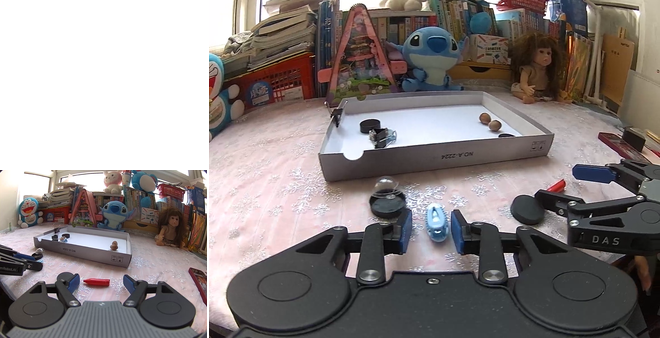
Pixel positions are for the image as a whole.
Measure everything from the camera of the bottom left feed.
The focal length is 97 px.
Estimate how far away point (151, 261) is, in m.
0.26
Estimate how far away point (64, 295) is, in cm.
6.4
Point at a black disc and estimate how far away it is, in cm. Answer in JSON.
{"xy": [63, 275], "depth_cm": 16.1}
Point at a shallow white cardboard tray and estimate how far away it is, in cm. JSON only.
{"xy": [82, 252], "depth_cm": 22.9}
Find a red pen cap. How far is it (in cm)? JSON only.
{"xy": [96, 282], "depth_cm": 16.0}
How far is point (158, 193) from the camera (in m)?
0.56
